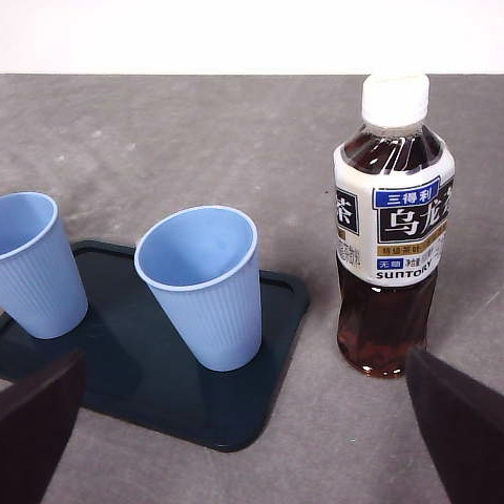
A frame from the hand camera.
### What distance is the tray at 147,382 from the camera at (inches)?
14 in or so.

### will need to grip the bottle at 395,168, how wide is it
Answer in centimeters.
I'd put it at 6 cm.

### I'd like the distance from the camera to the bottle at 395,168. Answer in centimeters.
It's about 23 cm away.

